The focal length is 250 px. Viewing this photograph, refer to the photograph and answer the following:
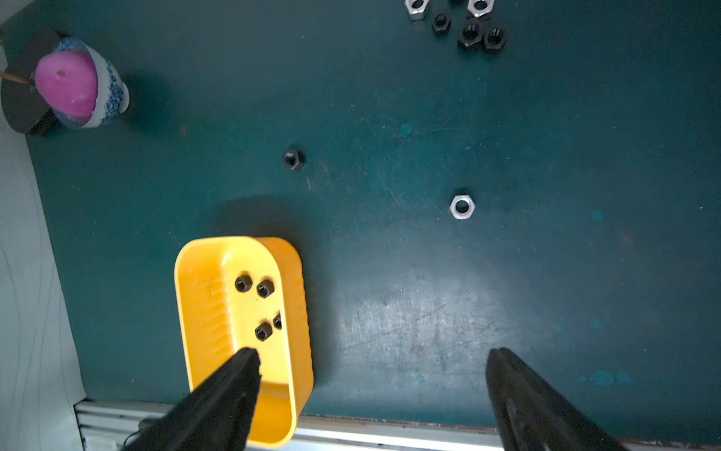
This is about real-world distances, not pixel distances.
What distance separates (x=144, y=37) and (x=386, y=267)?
1.682 feet

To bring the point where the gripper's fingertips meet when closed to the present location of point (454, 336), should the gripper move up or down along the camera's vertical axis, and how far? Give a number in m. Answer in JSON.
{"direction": "down", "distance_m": 0.075}

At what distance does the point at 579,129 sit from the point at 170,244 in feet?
1.89

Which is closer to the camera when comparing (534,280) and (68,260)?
(534,280)

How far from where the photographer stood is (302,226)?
1.132 ft

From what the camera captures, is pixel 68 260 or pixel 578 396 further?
pixel 68 260

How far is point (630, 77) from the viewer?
0.770 feet

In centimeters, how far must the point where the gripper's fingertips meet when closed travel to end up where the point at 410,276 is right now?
21.9

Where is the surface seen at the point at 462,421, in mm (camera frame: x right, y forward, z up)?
(118, 300, -221)

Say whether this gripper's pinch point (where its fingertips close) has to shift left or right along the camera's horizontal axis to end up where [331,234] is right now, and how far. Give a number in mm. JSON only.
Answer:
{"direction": "left", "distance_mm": 43}

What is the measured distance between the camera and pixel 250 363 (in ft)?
0.29

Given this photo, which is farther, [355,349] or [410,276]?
[355,349]

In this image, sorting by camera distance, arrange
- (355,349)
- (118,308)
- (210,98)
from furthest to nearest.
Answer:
(118,308) → (210,98) → (355,349)

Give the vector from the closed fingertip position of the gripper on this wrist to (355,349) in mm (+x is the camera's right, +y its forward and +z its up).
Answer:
(-12, 239, -107)

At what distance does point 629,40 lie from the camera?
0.23 meters

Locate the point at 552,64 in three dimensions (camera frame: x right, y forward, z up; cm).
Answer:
(18.9, 25.1, 14.6)

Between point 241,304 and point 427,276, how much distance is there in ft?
0.91

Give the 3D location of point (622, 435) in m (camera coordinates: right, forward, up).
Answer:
(0.262, 0.254, -0.201)

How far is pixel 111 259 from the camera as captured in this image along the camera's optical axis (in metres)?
0.46

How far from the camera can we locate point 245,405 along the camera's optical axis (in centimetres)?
8.8

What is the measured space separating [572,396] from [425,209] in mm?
238

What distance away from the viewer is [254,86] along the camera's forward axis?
1.156 feet

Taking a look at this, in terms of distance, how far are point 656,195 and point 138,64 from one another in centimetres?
70.0

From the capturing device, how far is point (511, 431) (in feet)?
0.27

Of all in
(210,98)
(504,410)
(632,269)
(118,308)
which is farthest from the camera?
(118,308)

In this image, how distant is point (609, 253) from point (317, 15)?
411 mm

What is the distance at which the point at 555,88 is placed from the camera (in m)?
0.25
